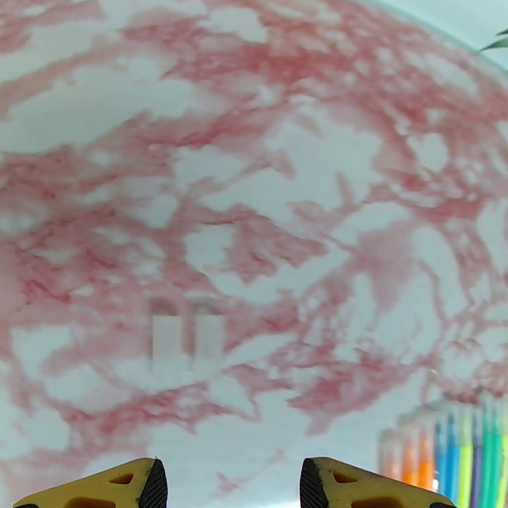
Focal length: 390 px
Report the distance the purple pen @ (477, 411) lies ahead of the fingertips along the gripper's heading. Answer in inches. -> The purple pen @ (477, 411) is 5 in ahead.
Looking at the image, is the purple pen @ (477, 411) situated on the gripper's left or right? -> Going by the photo, right.
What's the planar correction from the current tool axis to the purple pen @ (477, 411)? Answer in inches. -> It's 9 in to the right and 5 in down in the gripper's frame.
